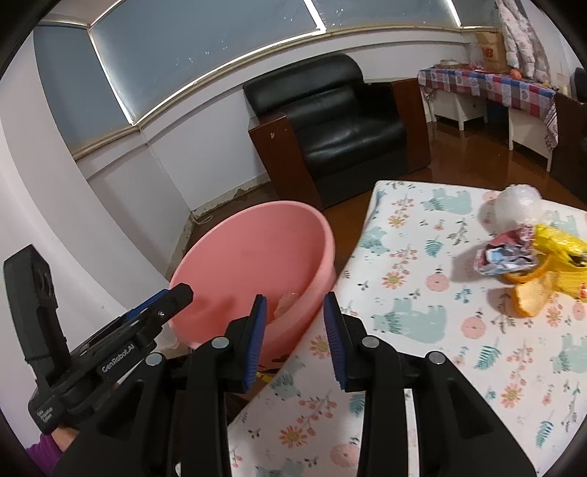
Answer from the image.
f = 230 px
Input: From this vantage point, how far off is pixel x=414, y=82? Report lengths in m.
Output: 0.790
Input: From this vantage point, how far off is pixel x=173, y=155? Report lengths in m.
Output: 1.500
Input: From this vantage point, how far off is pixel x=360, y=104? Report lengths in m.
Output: 1.201
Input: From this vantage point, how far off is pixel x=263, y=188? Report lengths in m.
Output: 1.753
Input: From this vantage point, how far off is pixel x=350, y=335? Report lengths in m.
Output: 0.084
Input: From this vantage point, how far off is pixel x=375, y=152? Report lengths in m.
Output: 0.988
